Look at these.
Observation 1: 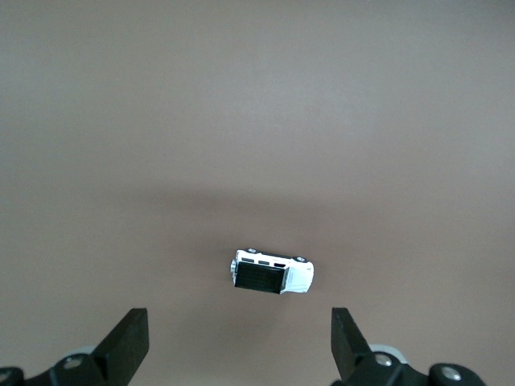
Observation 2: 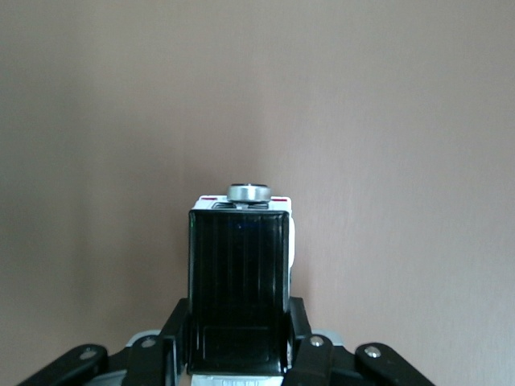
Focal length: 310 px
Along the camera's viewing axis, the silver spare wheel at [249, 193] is 0.13 metres out.
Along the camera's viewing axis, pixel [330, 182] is 0.18 metres out.
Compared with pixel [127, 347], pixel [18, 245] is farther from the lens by 0.06 metres.
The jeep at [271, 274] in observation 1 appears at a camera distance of 0.47 metres.
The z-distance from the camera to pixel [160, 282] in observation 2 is 0.18 metres.
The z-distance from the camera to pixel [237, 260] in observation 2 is 0.13 metres.
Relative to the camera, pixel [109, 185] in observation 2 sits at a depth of 0.18 metres.
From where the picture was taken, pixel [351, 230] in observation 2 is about 0.18 metres away.
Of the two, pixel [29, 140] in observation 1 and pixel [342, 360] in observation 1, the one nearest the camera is pixel [342, 360] in observation 1.
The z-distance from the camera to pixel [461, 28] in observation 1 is 0.45 metres.
